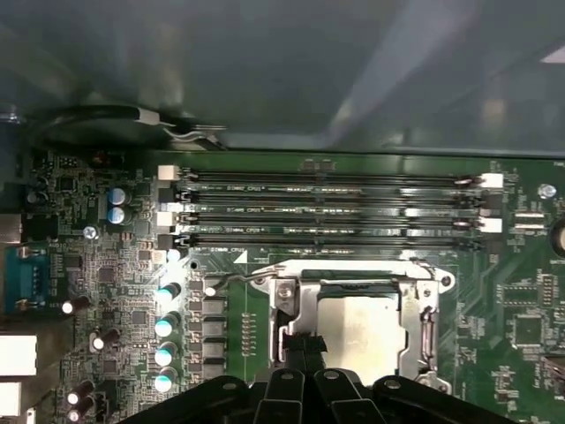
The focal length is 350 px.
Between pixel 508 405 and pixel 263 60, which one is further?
pixel 508 405

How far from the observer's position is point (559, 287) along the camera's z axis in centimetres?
18.1

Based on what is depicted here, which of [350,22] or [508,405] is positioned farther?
[508,405]

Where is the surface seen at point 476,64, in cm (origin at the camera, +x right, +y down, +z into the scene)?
(4.3, -3.4, 7.7)

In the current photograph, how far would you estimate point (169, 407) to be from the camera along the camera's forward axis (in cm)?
9.6

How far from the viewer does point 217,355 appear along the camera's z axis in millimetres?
167

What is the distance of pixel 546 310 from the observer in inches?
7.12

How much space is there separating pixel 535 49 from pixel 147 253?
0.537ft

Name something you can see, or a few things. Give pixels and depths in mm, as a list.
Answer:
- socket (425,329): 173 mm

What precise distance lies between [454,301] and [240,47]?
163mm

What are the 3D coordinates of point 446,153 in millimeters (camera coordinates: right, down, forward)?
(82, -31, 173)

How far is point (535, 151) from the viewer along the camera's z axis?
0.17m

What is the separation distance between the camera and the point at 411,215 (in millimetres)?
175

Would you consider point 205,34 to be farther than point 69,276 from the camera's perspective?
No

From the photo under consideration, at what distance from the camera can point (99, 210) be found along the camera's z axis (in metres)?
0.17

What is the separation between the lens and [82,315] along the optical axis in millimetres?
171

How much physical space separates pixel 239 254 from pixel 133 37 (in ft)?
0.38
